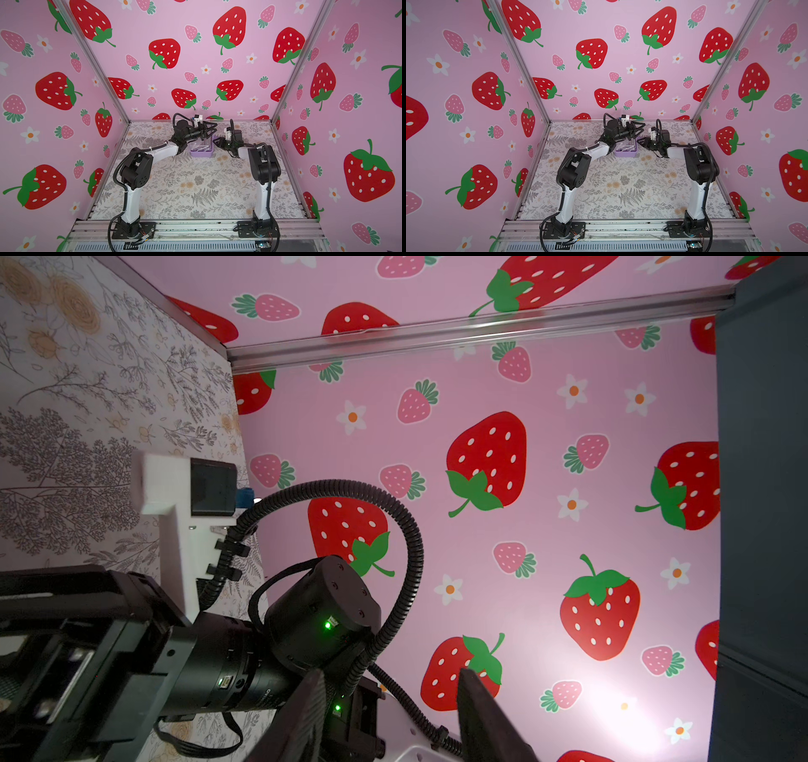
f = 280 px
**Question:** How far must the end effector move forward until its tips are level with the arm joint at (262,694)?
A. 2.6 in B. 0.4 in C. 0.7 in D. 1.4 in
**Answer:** A

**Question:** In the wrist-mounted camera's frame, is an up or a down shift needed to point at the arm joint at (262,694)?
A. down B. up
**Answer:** A

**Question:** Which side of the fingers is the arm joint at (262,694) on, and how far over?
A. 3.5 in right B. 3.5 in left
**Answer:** B

